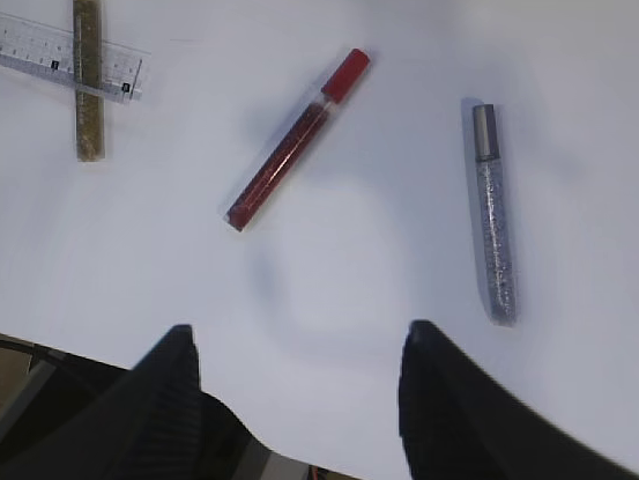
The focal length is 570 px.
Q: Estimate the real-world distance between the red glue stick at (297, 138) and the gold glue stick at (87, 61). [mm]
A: Roughly 139 mm.
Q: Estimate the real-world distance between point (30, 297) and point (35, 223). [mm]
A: Roughly 48 mm.
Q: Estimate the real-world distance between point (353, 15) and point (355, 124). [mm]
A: Roughly 66 mm.
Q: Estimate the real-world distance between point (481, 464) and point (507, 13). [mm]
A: Roughly 321 mm.
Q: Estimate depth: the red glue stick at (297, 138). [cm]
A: Estimated at 33.7 cm.
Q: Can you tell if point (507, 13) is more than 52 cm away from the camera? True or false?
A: false
